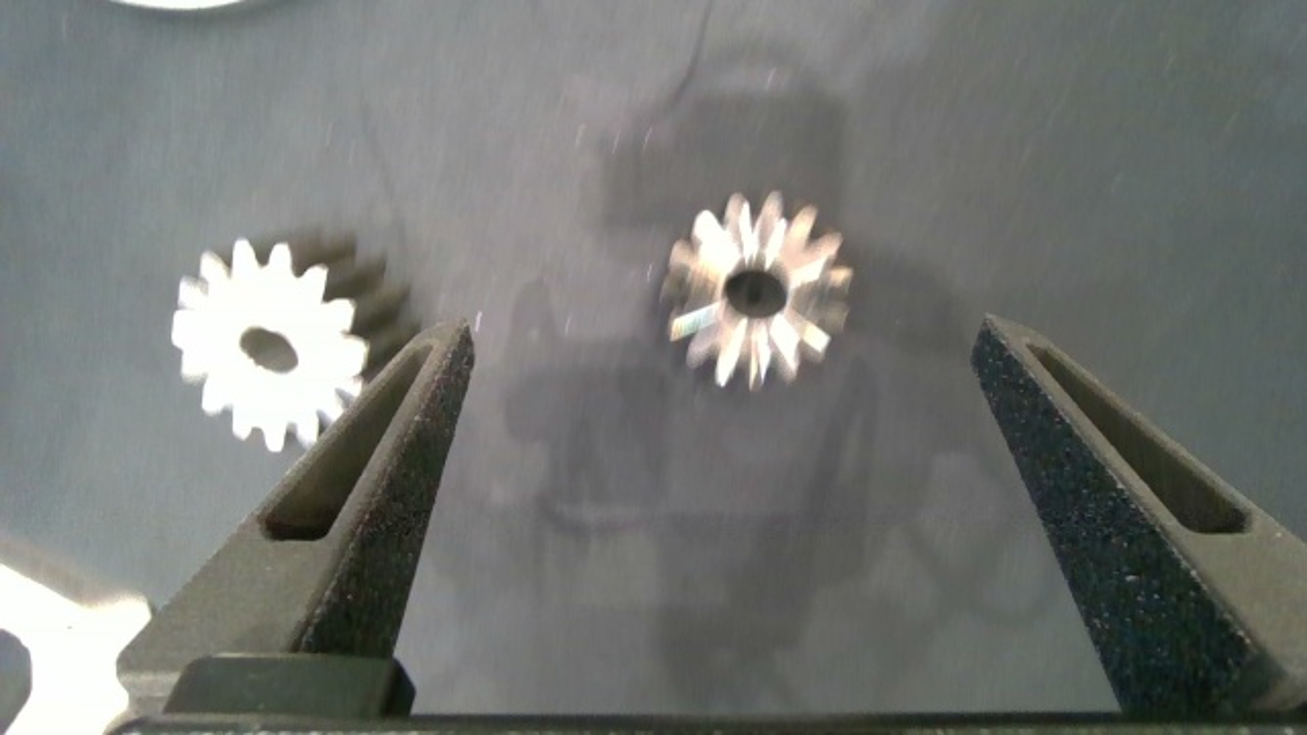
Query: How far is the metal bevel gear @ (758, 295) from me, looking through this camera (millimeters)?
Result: Roughly 152 mm from the viewpoint.
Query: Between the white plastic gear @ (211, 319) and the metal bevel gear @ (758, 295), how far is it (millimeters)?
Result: Close to 132 mm.
